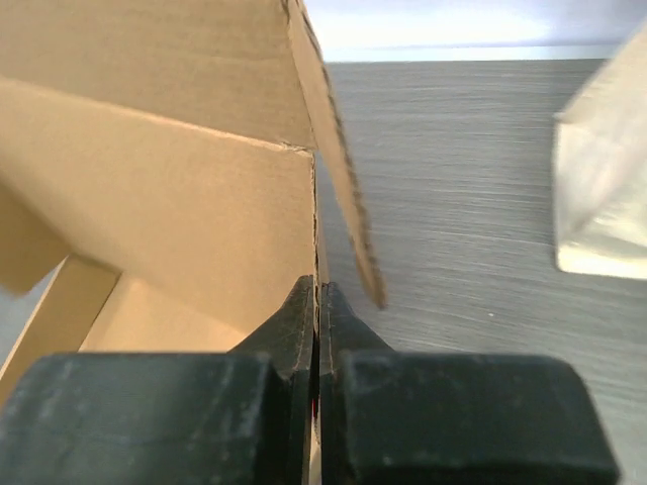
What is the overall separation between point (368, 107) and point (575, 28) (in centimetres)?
21.7

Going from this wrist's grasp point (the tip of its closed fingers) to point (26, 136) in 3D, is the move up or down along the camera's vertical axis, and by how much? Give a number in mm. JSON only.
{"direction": "up", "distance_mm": 72}

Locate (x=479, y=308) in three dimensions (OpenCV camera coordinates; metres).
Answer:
(0.123, 0.053, 0.315)

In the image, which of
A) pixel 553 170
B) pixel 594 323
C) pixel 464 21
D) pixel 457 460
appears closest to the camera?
pixel 457 460

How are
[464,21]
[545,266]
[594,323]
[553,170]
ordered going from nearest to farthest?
[594,323]
[545,266]
[553,170]
[464,21]

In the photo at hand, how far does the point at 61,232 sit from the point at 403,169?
309 millimetres

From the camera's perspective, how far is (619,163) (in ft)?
0.840

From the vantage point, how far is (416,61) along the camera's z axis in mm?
431

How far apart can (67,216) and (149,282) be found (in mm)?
104

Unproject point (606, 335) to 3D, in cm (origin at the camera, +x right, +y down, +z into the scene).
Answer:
(20.3, 6.8, 28.3)

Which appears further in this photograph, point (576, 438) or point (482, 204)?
point (482, 204)

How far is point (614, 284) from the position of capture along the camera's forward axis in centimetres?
29.5

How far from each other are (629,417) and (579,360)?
4.3cm

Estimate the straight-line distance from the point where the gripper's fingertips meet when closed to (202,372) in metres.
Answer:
0.116

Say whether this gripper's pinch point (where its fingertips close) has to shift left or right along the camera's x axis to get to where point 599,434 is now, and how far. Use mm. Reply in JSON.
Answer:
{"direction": "right", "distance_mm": 25}

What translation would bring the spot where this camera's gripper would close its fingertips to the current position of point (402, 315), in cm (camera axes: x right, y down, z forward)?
(6.8, 4.3, 18.1)

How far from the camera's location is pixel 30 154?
216mm

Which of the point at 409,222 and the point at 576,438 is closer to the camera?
the point at 576,438

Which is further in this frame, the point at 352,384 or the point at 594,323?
the point at 594,323

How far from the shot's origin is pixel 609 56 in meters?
0.370

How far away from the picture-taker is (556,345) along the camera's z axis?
0.290 m

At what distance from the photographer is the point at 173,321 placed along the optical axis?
362 mm

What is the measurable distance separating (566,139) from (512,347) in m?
0.184

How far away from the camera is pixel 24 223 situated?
1.004 ft

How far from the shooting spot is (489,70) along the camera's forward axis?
39.9 centimetres

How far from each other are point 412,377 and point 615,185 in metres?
0.277

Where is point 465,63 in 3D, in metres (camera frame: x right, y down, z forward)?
(0.147, -0.187, 0.411)
